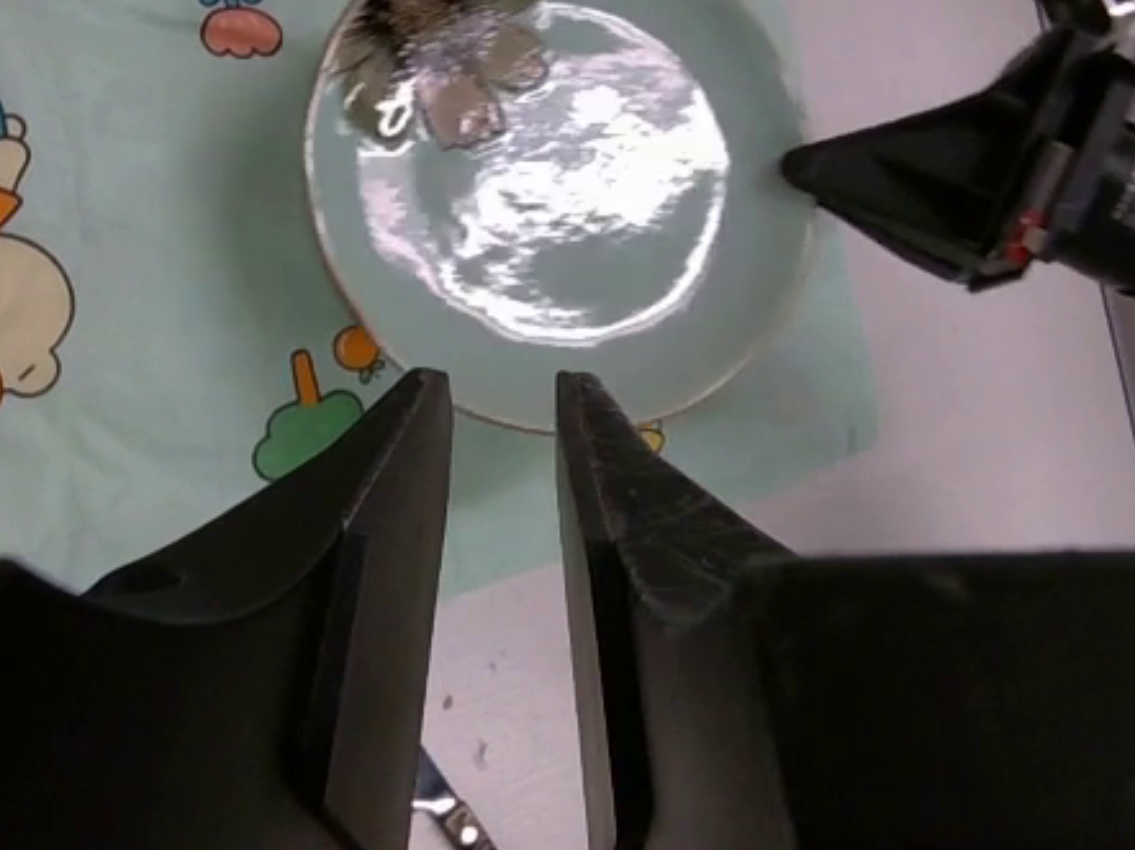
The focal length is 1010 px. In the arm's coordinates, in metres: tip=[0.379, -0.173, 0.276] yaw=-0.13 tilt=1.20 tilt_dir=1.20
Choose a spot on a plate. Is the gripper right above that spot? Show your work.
Plate: at (555, 116)
Spot straight below the gripper: (149, 467)
Offset right in the image ~ 0.120 m
Offset up in the image ~ 0.130 m
Image right, in the arm's axes = (cos(yaw), sin(yaw)) = (cos(-0.13), sin(-0.13)) = (0.992, -0.130)
Image up, in the arm's axes = (-sin(yaw), cos(yaw)) = (0.130, 0.992)
Move = offset right * image right + offset up * image up = 0.120 * (0.992, -0.130) + 0.130 * (0.130, 0.992) = (0.136, 0.113) m
Goal = tip + move = (0.379, -0.173) + (0.136, 0.113) = (0.515, -0.060) m
Length of the move = sqrt(0.136**2 + 0.113**2) = 0.177 m
Lined up (within 0.02 m)? 0.177 >= 0.02, so no
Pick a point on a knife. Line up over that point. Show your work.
Knife: at (435, 797)
Spot straight below the gripper: (149, 467)
Offset right in the image ~ 0.122 m
Offset up in the image ~ -0.128 m
Image right, in the arm's axes = (cos(yaw), sin(yaw)) = (cos(-0.13), sin(-0.13)) = (0.992, -0.130)
Image up, in the arm's axes = (-sin(yaw), cos(yaw)) = (0.130, 0.992)
Move = offset right * image right + offset up * image up = 0.122 * (0.992, -0.130) + (-0.128) * (0.130, 0.992) = (0.104, -0.143) m
Goal = tip + move = (0.379, -0.173) + (0.104, -0.143) = (0.483, -0.316) m
Length of the move = sqrt(0.104**2 + (-0.143)**2) = 0.177 m
Lined up already (within 0.02 m)? 0.177 >= 0.02, so no
